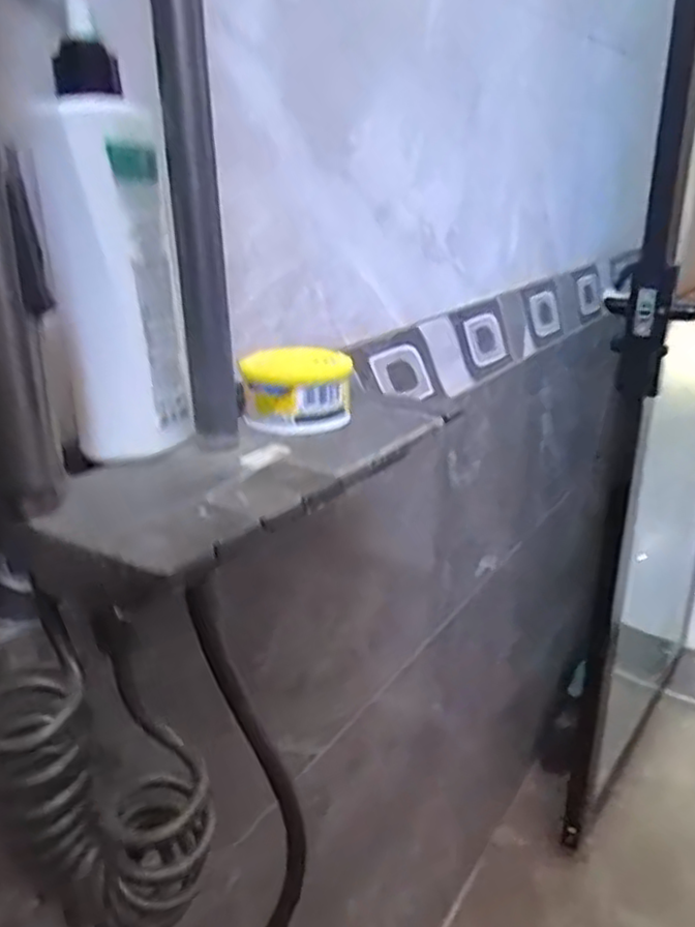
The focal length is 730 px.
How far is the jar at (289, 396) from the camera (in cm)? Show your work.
Opposite edges: (238, 371), (354, 371)
Actual span ~ 7.1 cm
Apparent span = 354 - 238 = 116 px
Distance from the camera = focal length * actual span / apparent span = 730 * 7.1 / 116 = 44.7 cm
